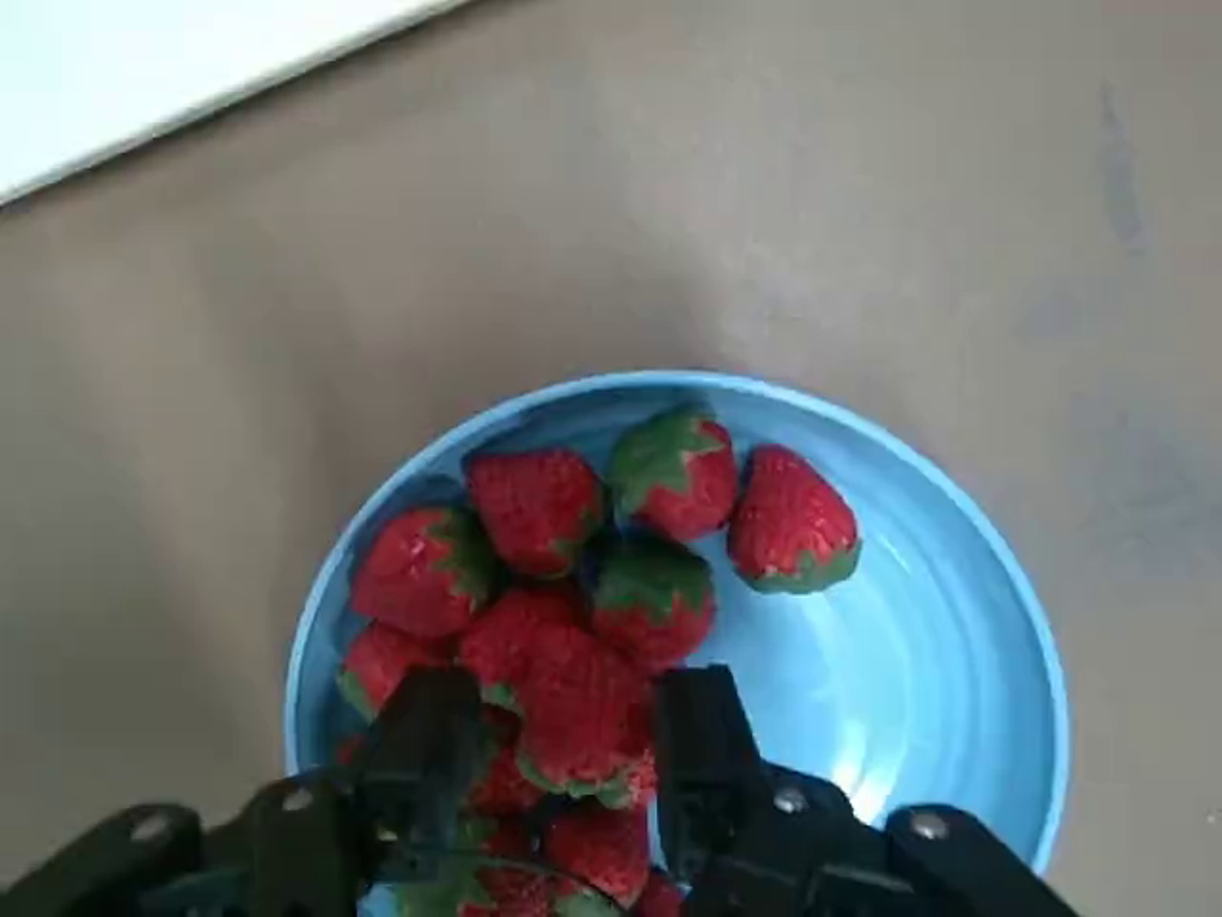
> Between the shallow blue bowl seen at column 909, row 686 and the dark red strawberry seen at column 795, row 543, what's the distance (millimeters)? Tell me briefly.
~65 millimetres
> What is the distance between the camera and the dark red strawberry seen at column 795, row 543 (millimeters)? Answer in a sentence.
The camera is 168 millimetres from the dark red strawberry seen at column 795, row 543.
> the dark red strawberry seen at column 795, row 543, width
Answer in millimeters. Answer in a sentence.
I'd estimate 30 millimetres.
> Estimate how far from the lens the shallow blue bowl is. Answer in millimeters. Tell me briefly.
About 199 millimetres from the camera.
